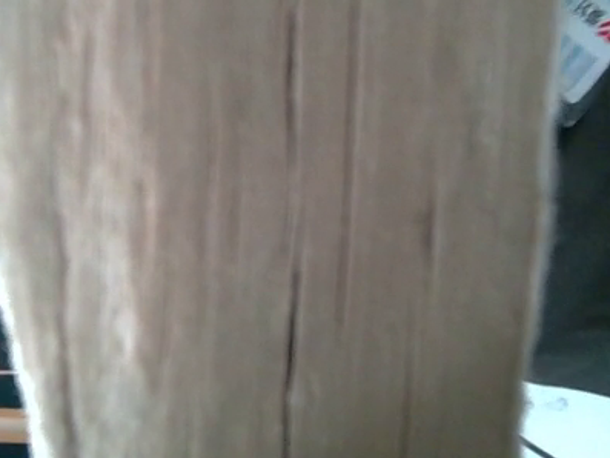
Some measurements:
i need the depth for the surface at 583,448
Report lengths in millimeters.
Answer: I'd estimate 337 mm.
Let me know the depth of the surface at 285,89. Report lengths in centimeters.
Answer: Somewhere near 5.1 cm.
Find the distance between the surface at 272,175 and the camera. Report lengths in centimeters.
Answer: Depth: 5.2 cm.
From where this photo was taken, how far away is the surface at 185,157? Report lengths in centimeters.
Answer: I'd estimate 5.1 cm.
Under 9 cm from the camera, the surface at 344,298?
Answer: Yes.
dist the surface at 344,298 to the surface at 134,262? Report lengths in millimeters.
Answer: It comes to 19 mm.
